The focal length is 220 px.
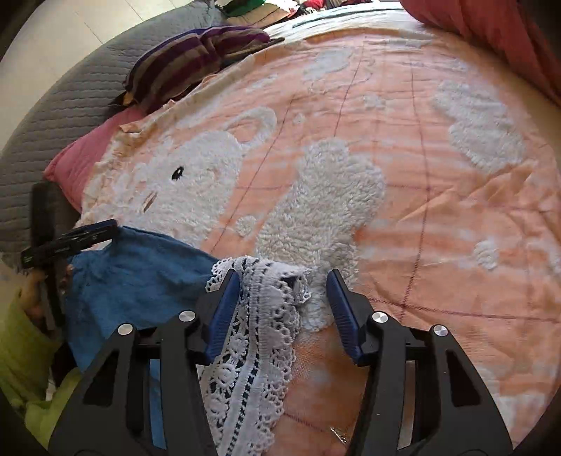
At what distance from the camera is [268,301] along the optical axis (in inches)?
4.29

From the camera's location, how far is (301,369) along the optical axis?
9.6cm

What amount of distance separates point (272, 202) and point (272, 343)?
0.355 feet

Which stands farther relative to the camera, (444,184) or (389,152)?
(389,152)

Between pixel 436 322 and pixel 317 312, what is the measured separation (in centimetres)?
6.5

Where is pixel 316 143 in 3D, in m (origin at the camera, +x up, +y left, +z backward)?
(0.075, -0.034, -0.190)

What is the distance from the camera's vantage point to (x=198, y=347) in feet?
0.20

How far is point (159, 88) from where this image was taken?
53.6 cm

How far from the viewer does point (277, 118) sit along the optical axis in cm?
24.6

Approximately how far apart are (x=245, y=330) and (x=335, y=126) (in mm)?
189

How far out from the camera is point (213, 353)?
67 mm

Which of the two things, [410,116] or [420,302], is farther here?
[410,116]

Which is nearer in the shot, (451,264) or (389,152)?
(451,264)

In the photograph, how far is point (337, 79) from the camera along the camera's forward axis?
24.3 cm

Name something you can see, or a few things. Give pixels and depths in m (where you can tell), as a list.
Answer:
- pink pillow (80, 158)
- grey quilted headboard (69, 91)
- pants (140, 281): 0.178 m
- lime-green sleeve (25, 343)
- striped cushion (196, 60): 0.530 m
- peach blanket (438, 228): 0.102 m

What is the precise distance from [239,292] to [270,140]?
17.0cm

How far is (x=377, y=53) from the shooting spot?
244 mm

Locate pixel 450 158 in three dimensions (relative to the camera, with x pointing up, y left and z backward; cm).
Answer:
(4.9, -12.6, -11.7)
